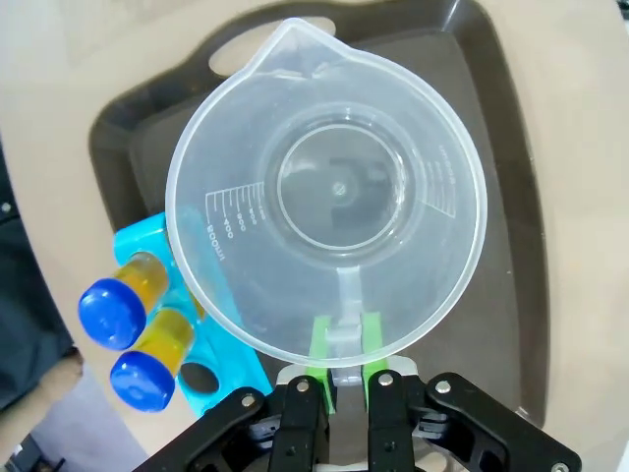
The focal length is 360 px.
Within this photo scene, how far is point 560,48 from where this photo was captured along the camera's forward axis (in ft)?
0.67

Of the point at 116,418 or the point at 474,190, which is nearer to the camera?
the point at 474,190

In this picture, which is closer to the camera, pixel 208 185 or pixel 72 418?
pixel 208 185

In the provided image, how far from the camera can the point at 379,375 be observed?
0.10m

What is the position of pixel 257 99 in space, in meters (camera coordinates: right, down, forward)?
(-0.020, -0.048, 0.113)

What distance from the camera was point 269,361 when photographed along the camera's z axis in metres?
0.27

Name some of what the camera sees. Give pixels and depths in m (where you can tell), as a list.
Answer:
- blue rack [148, 241]: 0.191 m
- clear beaker [329, 197]
- dark tray [521, 197]: 0.216 m

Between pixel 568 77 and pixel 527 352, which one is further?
pixel 527 352

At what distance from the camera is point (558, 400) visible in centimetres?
28.5

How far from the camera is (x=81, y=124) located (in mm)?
234

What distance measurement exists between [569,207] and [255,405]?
0.27m

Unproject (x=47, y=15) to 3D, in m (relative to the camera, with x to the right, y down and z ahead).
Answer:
(-0.246, -0.207, 0.208)

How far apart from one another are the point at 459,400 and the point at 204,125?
10.9 cm

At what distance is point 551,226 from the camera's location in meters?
0.24

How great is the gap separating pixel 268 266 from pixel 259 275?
0.51 inches

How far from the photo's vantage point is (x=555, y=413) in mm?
290

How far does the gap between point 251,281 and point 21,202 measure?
11.16 inches

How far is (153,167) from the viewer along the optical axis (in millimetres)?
237
